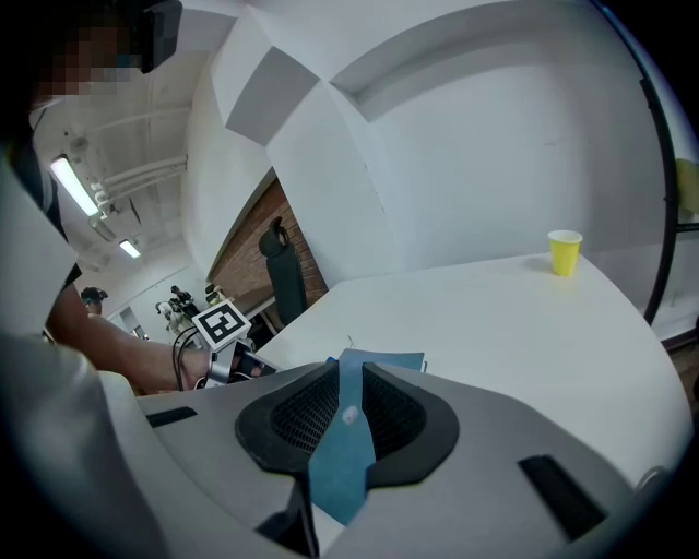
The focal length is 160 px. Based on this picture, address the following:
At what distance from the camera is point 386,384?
7.9 centimetres

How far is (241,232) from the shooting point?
1.103m

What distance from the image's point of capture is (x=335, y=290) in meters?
0.548

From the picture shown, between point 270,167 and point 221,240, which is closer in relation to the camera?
point 270,167

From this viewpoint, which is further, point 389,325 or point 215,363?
point 389,325

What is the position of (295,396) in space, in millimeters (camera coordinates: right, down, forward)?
(-26, 52, 65)

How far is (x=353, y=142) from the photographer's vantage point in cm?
34.1

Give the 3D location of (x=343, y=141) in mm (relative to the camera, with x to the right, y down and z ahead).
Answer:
(-25, -362, 350)

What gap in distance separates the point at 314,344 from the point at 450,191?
56.9 cm

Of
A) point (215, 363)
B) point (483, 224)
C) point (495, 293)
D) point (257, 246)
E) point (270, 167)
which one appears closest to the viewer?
point (215, 363)

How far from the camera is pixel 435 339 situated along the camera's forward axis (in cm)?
23.0

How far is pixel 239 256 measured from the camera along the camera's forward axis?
1.314 meters

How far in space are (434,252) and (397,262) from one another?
0.178 metres

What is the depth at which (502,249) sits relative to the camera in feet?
1.395

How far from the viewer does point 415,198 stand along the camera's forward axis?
47.8 centimetres

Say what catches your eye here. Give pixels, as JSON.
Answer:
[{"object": "yellow cup", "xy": [565, 252]}]

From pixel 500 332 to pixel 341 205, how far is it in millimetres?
464

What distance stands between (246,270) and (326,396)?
1616mm
